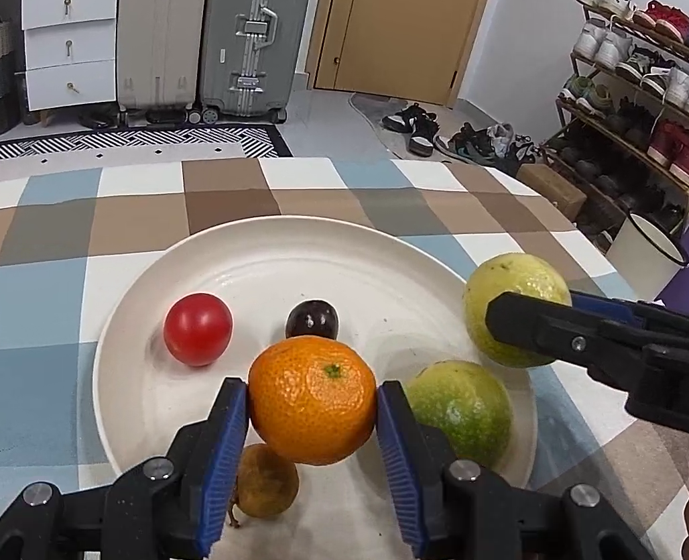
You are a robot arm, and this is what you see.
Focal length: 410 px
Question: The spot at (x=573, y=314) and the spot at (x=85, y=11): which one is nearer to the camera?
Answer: the spot at (x=573, y=314)

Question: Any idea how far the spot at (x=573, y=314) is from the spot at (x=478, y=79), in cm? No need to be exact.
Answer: roughly 266 cm

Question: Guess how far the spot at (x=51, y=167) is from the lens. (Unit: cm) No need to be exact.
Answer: roughly 104 cm

